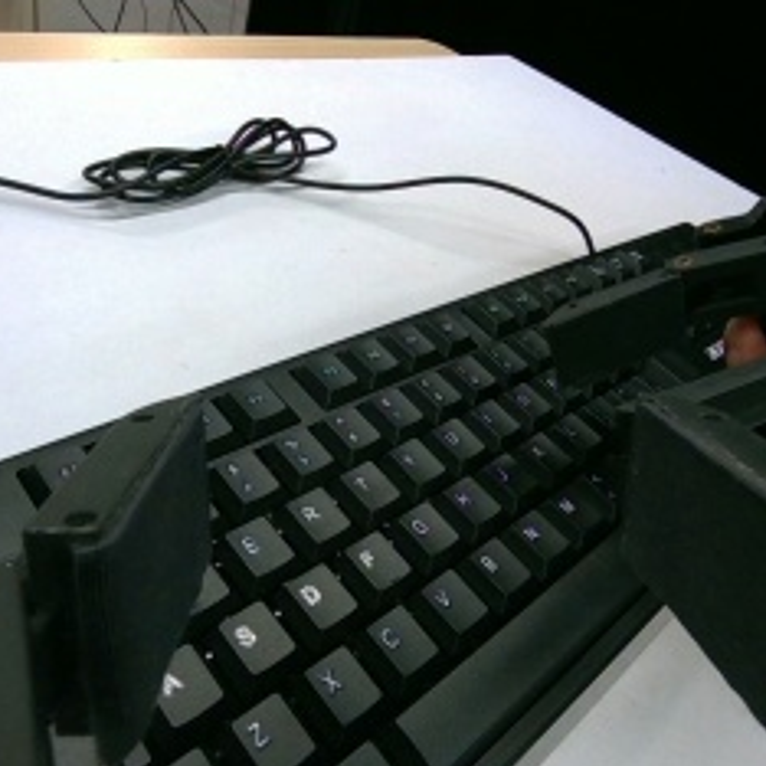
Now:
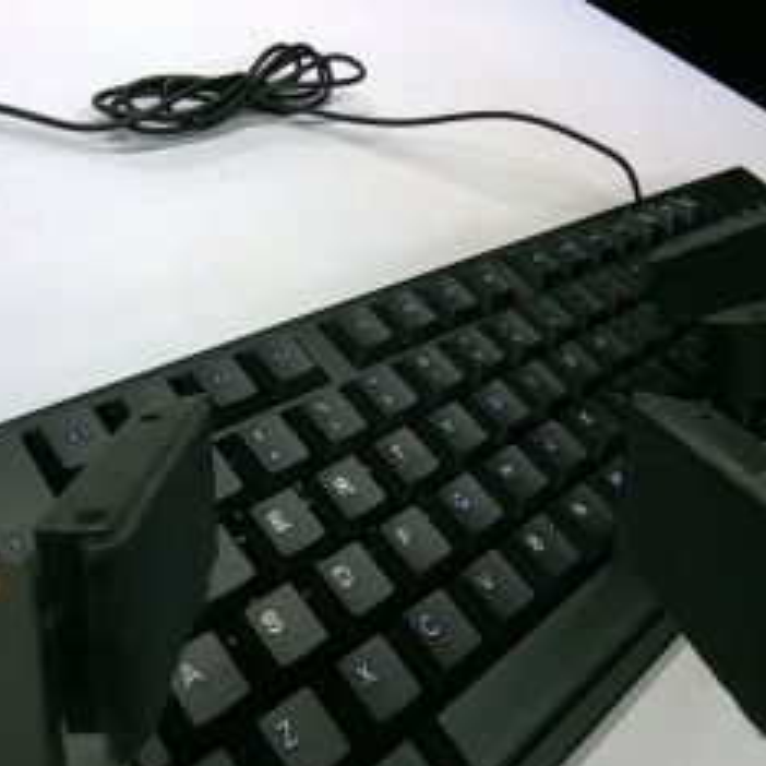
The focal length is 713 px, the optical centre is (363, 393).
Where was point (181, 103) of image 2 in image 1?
[165, 173]
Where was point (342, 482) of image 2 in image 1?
[309, 511]
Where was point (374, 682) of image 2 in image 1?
[338, 688]
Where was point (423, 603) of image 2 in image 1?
[384, 619]
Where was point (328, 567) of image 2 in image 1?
[297, 587]
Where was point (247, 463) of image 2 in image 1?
[223, 494]
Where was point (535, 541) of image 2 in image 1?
[489, 562]
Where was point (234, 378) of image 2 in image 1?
[211, 419]
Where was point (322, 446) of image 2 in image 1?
[292, 479]
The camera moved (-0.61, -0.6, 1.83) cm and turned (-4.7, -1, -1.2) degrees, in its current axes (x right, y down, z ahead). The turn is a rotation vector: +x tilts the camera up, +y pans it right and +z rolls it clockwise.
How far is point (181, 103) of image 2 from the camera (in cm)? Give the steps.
Match in image 1: (165, 173)
Lens distortion: small
Without the rotation = (165, 173) rotated by (4.7, 1, 1.2) degrees = (178, 104)
Disparity in x = 178 - 181 = -3 px, too small to triangulate
Depth by eye: about 29.9 cm
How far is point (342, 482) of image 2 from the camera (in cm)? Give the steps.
Match in image 1: (309, 511)
Lens distortion: small
Without the rotation = (309, 511) rotated by (4.7, 1, 1.2) degrees = (320, 450)
Disparity in y = 450 - 482 = -32 px
Pixels from centre = 450 - 393 = 57 px
Depth = (focal length * move down - pixels from centre * move ahead) / disparity = (713 * (-0.6) - 57 * 1.83) / (-32) = (-427.8 - 104.31) / (-32) = -532.11 / (-32) = 16.6 cm
